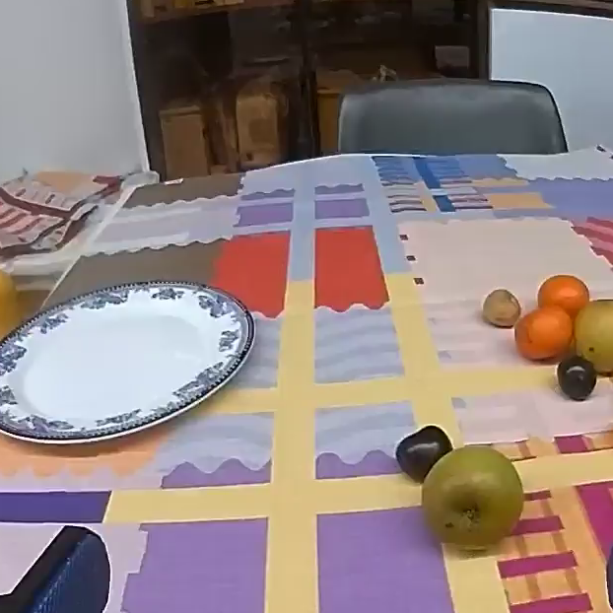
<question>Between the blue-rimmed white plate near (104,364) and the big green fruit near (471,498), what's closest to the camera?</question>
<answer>big green fruit</answer>
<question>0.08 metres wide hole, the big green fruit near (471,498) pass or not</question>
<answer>yes</answer>
